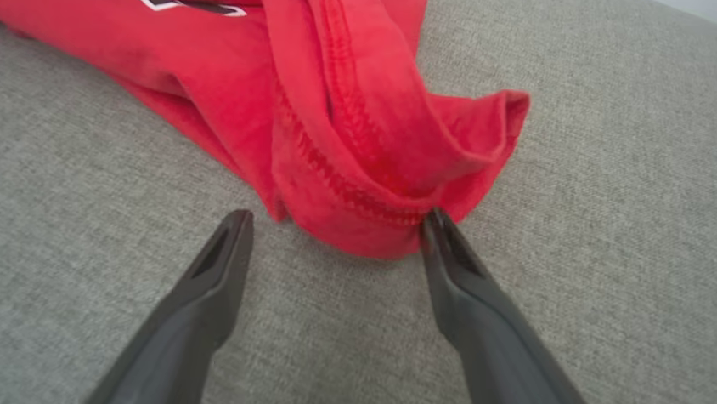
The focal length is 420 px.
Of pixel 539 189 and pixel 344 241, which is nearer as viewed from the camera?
pixel 344 241

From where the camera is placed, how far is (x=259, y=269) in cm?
10.3

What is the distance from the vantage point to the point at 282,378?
0.304 feet

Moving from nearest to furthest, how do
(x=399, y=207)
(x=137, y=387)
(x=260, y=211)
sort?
(x=137, y=387) → (x=399, y=207) → (x=260, y=211)

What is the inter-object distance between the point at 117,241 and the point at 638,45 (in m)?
0.224

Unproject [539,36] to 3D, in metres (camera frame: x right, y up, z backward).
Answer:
(0.079, 0.072, -0.178)

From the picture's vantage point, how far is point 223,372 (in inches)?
3.61

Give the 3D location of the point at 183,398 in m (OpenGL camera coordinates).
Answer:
(-0.028, -0.032, -0.068)

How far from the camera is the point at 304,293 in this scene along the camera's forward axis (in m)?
0.102

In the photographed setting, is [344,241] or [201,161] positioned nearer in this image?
[344,241]

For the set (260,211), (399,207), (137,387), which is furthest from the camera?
(260,211)

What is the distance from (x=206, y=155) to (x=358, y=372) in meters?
0.071

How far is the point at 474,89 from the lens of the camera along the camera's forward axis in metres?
0.149

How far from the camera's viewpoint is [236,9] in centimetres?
14.4

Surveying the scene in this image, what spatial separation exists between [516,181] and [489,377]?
0.242 ft

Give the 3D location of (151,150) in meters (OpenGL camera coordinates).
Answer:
(-0.059, 0.015, -0.116)

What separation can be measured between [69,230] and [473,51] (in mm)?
148

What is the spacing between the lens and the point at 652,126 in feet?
0.505

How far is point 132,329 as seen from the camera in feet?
0.306

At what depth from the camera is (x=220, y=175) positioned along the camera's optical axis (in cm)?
11.5

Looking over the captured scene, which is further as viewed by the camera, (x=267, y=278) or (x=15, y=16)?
(x=15, y=16)

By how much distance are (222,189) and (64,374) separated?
54 mm
